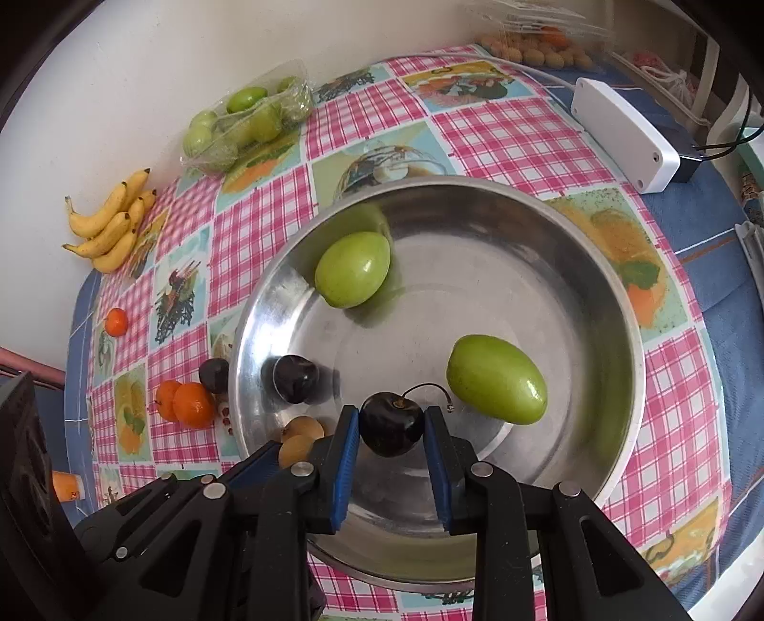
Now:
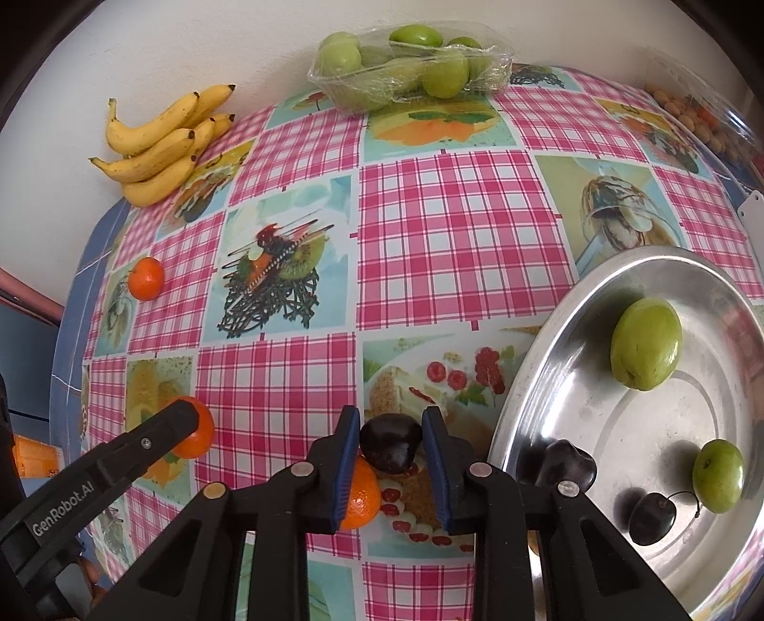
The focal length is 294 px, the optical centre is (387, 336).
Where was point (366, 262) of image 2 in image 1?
[213, 279]
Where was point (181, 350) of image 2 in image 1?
[140, 360]
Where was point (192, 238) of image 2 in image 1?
[139, 288]
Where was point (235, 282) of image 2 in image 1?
[161, 310]
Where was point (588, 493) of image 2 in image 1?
[335, 398]
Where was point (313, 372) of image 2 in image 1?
[192, 349]
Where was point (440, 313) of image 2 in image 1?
[241, 297]
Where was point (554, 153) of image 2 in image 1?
[328, 154]
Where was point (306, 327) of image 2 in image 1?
[189, 326]
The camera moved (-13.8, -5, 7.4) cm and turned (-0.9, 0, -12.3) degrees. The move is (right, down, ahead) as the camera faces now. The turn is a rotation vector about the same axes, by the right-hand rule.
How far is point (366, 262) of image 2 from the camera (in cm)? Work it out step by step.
Match in image 1: (213, 279)
Lens distortion: too large to triangulate
Estimated depth ≈ 16.6 cm
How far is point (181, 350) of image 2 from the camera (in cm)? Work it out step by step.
Match in image 1: (140, 360)
Lens distortion: too large to triangulate
Estimated depth ≈ 18.4 cm
